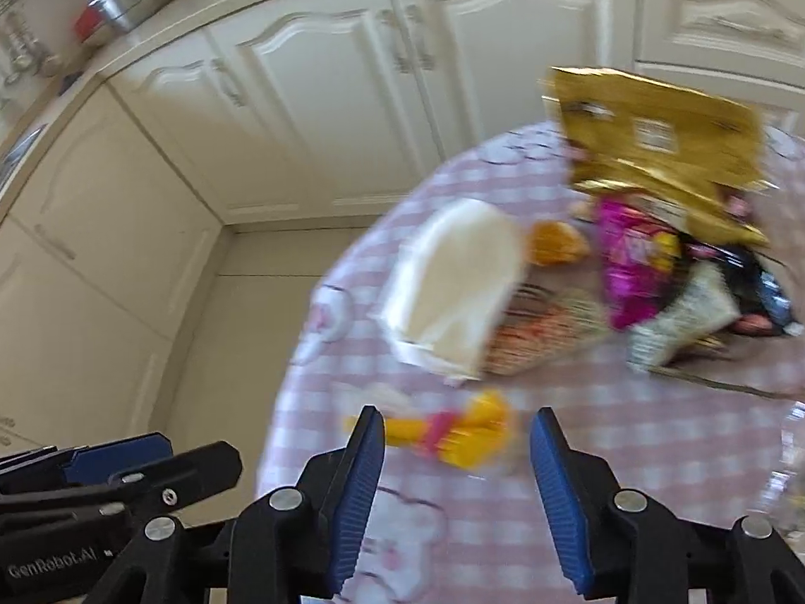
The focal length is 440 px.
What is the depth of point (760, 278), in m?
0.216
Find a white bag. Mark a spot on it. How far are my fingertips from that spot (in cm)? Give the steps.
Where the fingertips would meet: at (458, 428), depth ≈ 12.9 cm
White bag: at (456, 287), depth ≈ 22.5 cm
Forward = object depth − fingertip depth = 22.5 − 12.9 = 9.6 cm
Right of the fingertips ≈ 0.0 cm
Down from the fingertips ≈ -4.8 cm
Total distance = √(forward² + right² + down²) = √(9.6² + 0.0² + (-4.8)²) = 10.7 cm
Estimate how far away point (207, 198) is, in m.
1.179
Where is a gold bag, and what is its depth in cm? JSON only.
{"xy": [660, 140], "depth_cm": 20.3}
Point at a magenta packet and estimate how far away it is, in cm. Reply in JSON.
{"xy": [632, 260], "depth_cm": 22.7}
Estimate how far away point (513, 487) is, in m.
0.211
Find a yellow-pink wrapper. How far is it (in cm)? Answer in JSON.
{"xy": [456, 432], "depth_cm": 19.9}
